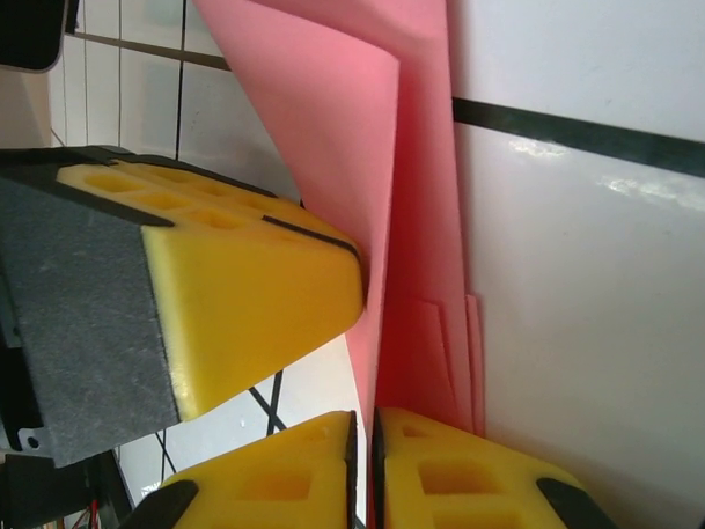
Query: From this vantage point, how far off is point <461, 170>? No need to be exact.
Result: I'd estimate 3 in.
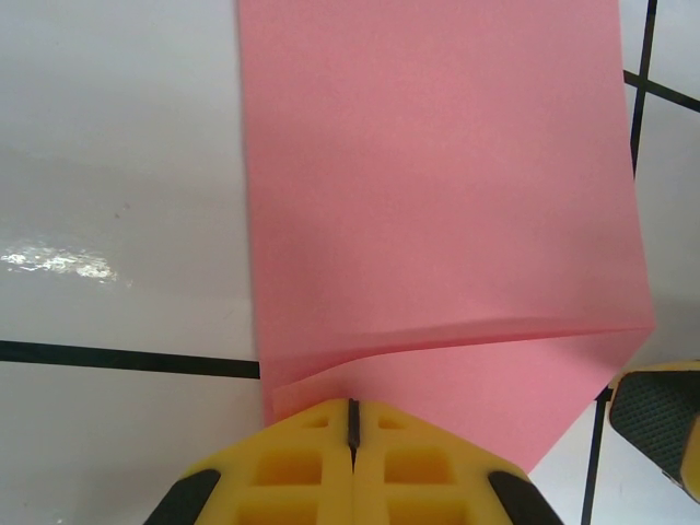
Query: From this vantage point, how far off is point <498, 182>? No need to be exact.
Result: I'd estimate 5 in.
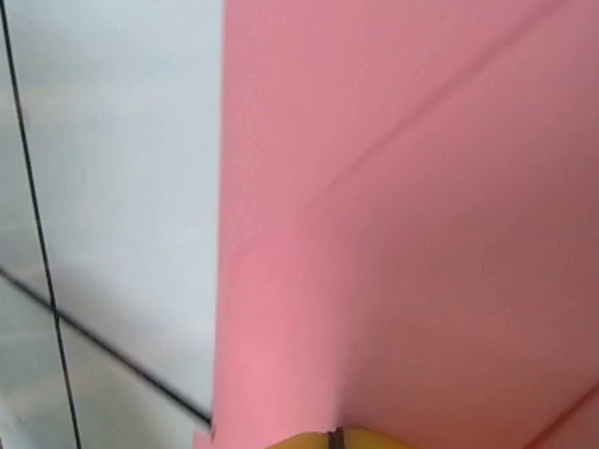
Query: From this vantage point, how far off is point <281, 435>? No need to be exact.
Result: I'd estimate 4 in.
